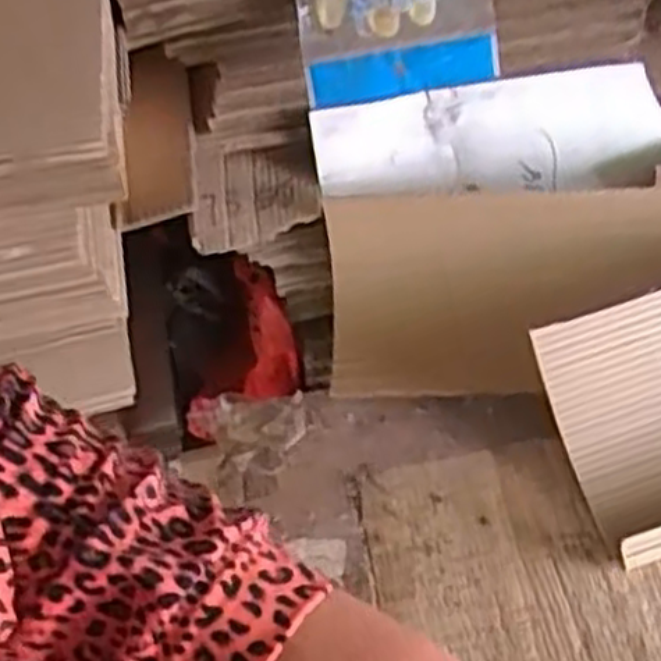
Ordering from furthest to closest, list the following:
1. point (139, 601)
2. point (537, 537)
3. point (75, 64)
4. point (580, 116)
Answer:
point (580, 116), point (537, 537), point (75, 64), point (139, 601)

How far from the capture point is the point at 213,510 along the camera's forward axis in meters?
0.320

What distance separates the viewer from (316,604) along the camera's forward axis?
297 mm

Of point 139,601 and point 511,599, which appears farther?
point 511,599

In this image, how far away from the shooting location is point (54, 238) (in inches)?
29.12

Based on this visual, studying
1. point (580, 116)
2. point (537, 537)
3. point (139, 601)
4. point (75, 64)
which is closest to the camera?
point (139, 601)

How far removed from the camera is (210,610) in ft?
0.962

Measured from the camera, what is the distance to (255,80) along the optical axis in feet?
2.661

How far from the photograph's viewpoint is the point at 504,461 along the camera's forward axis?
765mm

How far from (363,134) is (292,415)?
228 millimetres

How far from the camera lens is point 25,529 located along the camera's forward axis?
0.303m

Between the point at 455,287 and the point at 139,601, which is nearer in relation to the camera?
the point at 139,601

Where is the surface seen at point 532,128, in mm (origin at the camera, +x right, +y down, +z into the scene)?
(160, -156, 813)

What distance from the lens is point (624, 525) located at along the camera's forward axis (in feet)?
2.388

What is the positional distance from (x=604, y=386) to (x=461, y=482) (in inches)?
5.09

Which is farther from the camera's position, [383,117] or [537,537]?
[383,117]

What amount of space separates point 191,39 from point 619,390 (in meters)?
0.412

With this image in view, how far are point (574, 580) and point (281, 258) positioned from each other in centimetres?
36.2

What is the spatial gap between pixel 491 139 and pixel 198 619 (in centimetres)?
60.3

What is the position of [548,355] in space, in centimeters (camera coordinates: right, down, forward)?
(16.3, 2.0, 74.1)

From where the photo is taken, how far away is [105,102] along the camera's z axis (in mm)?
668

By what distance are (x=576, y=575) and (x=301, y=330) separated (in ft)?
1.086

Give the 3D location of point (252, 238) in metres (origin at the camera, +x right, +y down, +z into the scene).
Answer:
(-0.063, -0.072, 0.835)
